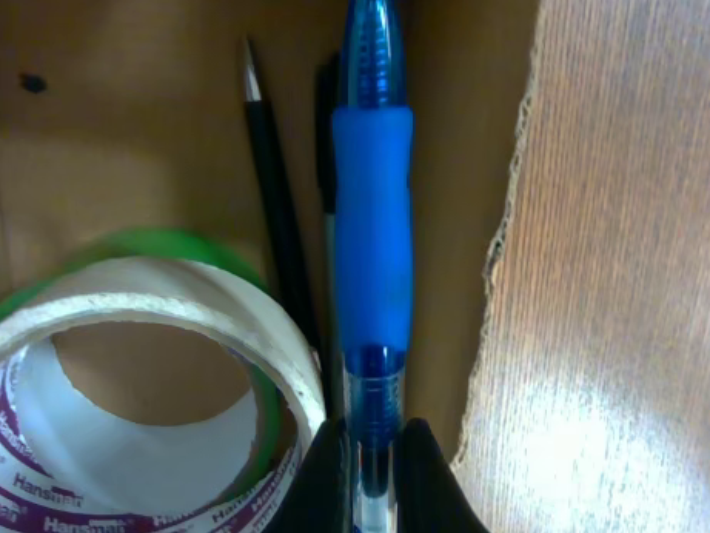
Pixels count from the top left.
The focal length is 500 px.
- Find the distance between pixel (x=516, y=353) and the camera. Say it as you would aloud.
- two hundred eleven millimetres
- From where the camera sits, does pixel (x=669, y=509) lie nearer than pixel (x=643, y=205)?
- no
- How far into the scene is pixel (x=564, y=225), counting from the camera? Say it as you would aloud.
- one hundred ninety-three millimetres
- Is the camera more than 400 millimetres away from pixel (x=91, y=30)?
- no
